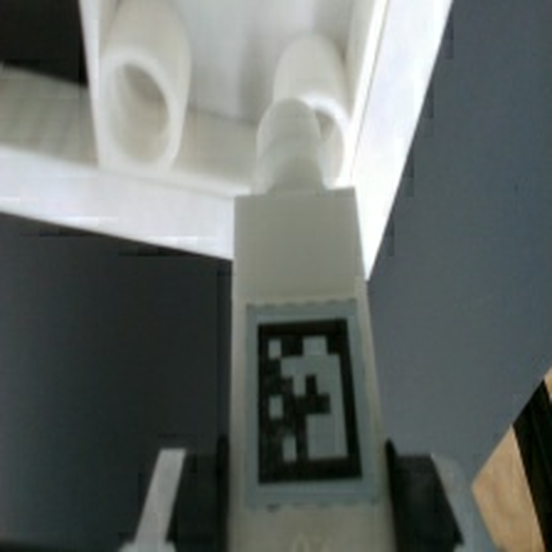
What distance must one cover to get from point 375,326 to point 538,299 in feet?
0.319

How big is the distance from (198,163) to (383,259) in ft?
0.368

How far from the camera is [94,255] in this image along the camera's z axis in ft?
0.717

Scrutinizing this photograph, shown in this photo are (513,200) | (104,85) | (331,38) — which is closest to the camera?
(104,85)

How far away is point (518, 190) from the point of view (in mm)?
202

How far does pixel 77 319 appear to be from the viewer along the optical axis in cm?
24.1

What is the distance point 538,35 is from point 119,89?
0.177 meters

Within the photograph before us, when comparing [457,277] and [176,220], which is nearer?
[176,220]

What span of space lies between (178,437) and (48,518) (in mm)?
156

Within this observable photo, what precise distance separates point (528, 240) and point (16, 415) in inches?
13.59

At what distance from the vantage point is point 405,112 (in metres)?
0.147

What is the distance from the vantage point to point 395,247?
0.219 m

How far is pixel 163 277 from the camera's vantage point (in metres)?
0.227

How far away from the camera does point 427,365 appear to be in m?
0.265

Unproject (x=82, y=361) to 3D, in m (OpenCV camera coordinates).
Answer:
(-0.131, 0.033, 0.259)

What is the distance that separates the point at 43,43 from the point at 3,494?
0.898 feet

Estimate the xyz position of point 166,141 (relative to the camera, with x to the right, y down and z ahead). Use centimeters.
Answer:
(-4.6, -2.9, 15.7)

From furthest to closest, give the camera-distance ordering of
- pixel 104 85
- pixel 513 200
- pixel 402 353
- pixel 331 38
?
1. pixel 402 353
2. pixel 513 200
3. pixel 331 38
4. pixel 104 85

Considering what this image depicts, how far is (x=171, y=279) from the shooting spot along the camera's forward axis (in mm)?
228

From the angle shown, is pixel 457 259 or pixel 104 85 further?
pixel 457 259

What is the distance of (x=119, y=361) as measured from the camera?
10.21 inches

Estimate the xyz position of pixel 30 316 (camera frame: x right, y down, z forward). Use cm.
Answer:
(-15.3, 1.6, 24.0)

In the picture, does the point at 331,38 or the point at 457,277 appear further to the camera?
the point at 457,277
